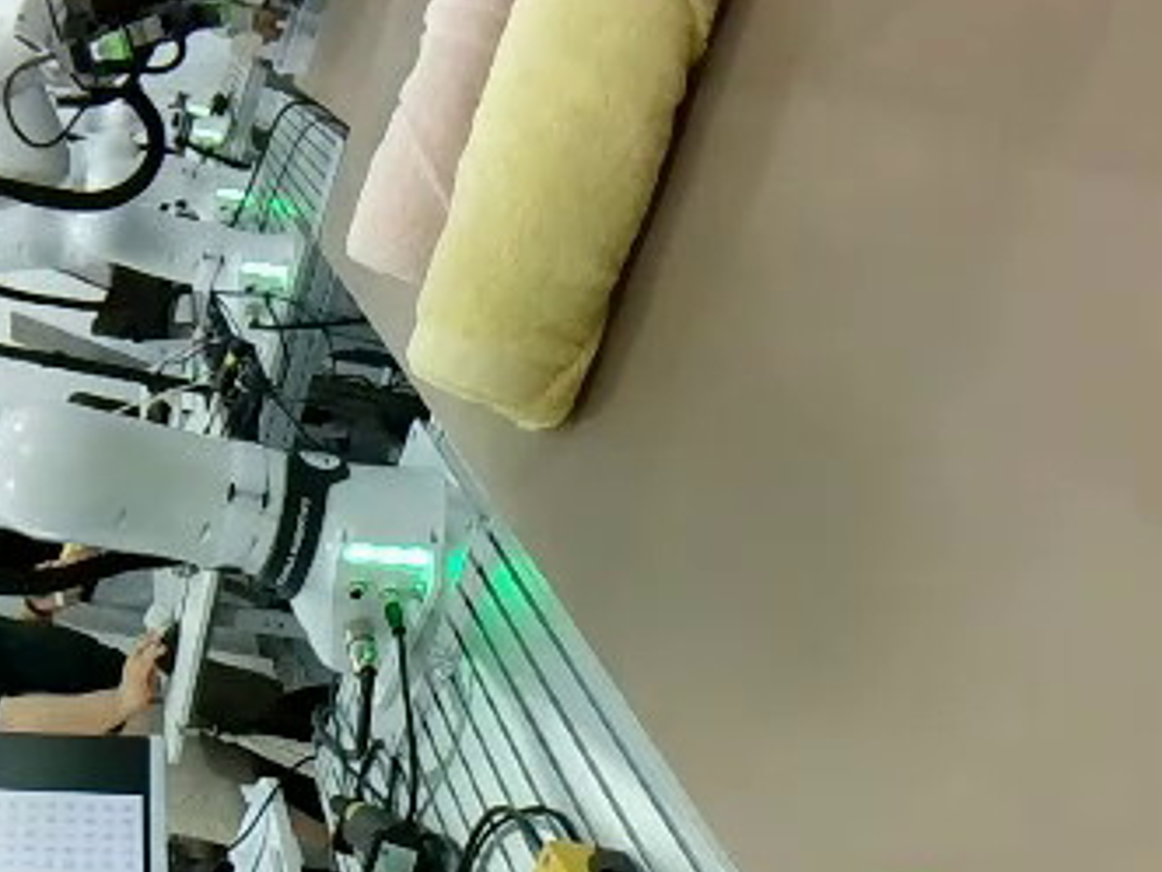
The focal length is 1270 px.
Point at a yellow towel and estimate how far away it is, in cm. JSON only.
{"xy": [607, 29], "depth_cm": 46.8}
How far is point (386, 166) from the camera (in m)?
0.67
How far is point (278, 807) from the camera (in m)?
1.39
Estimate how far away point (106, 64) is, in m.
1.00
